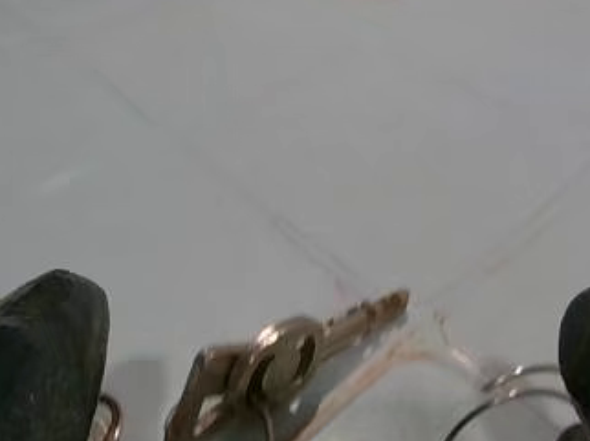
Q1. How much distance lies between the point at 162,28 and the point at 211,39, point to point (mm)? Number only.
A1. 26

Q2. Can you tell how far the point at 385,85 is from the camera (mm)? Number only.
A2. 279

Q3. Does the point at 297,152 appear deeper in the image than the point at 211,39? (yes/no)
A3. no

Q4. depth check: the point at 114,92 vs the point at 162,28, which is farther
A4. point at 162,28

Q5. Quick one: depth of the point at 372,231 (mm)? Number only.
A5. 198

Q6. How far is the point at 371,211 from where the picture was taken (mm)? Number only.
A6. 206

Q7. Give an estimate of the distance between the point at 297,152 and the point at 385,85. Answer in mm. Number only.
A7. 64

